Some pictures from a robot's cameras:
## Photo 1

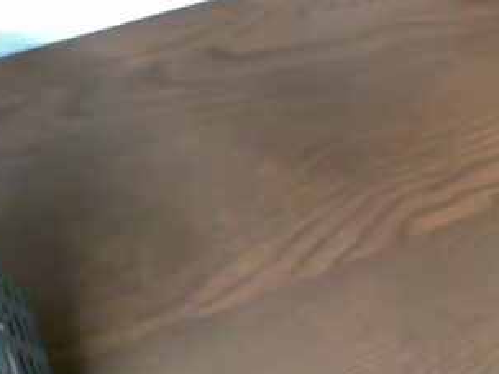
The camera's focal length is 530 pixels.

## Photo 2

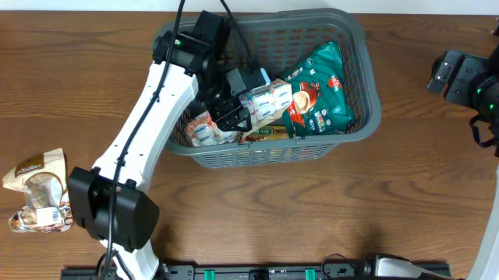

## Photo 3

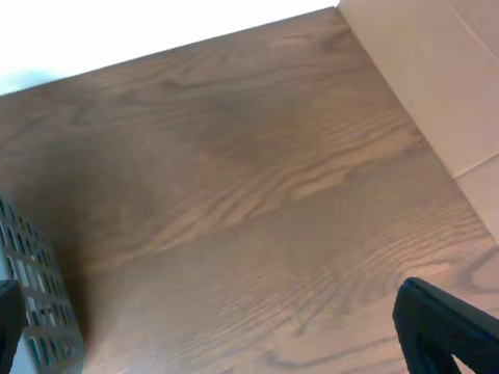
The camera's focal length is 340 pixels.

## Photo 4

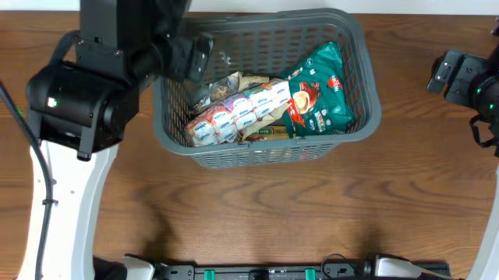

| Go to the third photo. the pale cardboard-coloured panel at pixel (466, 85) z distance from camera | 53 cm |
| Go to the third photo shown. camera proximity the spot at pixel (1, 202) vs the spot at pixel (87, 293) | the spot at pixel (1, 202) |
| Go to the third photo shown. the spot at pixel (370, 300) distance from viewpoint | 51 cm |
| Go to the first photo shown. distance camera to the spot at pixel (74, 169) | 57 cm |
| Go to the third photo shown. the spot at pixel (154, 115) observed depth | 57 cm |
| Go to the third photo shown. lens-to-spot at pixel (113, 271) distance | 47 cm |
